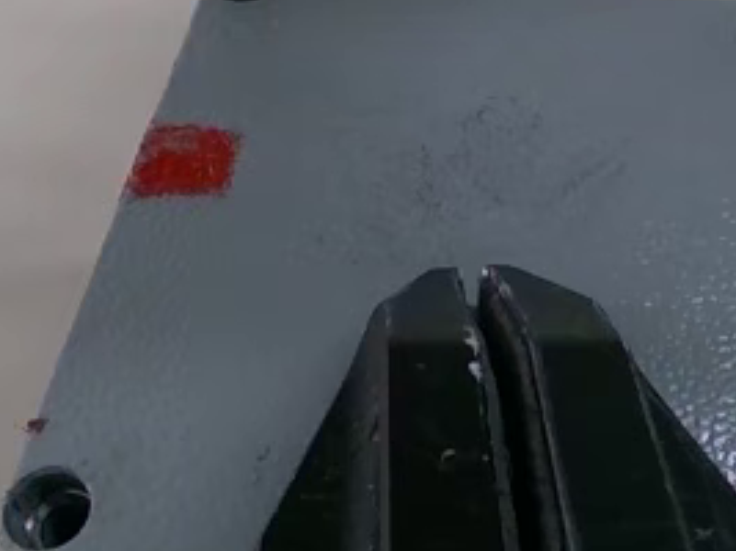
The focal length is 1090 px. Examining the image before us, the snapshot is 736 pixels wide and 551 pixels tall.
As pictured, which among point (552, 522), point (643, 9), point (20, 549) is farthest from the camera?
point (643, 9)

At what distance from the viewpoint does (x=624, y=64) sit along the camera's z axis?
0.387 ft

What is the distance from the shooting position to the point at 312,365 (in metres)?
0.101

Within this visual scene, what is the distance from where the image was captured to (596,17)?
12.1 centimetres

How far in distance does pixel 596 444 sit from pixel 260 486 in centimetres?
3.3

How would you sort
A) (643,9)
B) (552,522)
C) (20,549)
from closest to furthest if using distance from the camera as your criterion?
(552,522) < (20,549) < (643,9)

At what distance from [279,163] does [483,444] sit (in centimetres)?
4.9

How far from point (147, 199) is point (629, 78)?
0.053 meters

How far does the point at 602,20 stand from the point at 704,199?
0.084 feet

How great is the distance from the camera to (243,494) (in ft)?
0.309

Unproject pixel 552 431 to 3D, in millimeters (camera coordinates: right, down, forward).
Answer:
(12, 10, 74)

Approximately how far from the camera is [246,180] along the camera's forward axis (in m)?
0.113

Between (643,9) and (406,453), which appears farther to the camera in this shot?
(643,9)

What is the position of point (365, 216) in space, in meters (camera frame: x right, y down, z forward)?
(0.000, -0.006, 0.109)

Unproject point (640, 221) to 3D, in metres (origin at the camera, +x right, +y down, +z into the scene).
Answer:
(0.027, -0.005, 0.108)

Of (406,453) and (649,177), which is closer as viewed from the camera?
(406,453)

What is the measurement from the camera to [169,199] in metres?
0.112

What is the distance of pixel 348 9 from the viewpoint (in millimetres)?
124

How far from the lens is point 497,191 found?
0.110 m

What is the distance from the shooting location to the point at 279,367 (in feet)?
0.331

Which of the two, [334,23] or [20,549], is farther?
[334,23]
